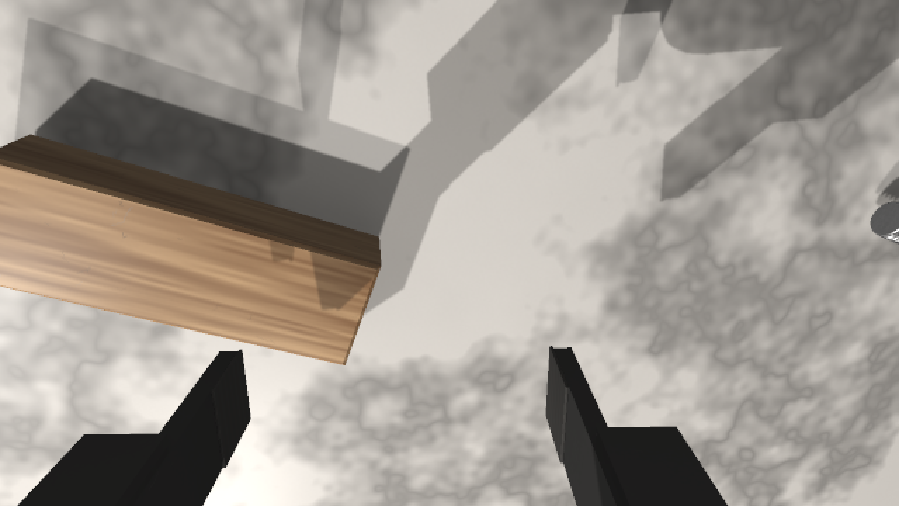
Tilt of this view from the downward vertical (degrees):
25°
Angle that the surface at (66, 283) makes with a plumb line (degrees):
90°
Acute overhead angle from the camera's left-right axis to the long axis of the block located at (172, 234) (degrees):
21°
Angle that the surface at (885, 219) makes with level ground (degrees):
90°
